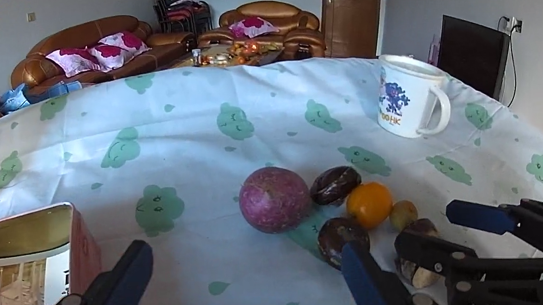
the purple fruit near [274, 199] grip opening (cm): 4.9
spatial distance the metal tin near [9, 236] to the purple fruit near [274, 199] (cm): 21.7
